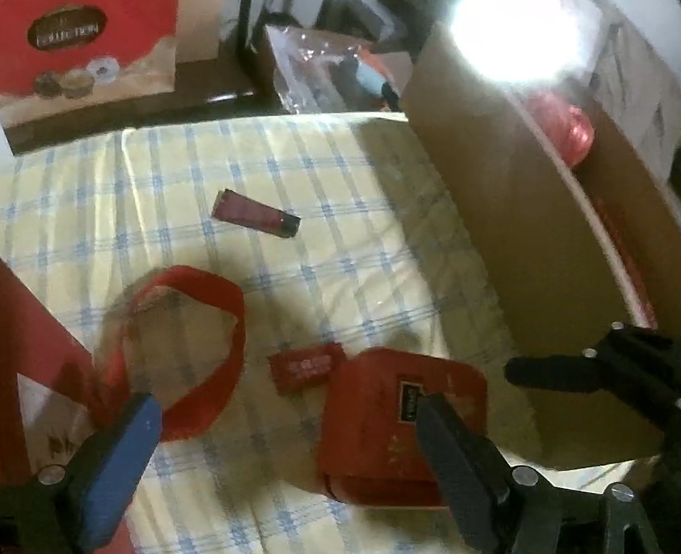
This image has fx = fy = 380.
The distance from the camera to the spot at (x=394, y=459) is 14.8 centimetres.
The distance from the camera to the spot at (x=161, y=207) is 23.4 centimetres.
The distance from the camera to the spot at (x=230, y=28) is 84.1 centimetres.
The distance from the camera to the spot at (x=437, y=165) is 34.2 centimetres.
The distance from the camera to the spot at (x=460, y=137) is 30.6 centimetres.
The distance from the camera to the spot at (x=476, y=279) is 29.7 centimetres.
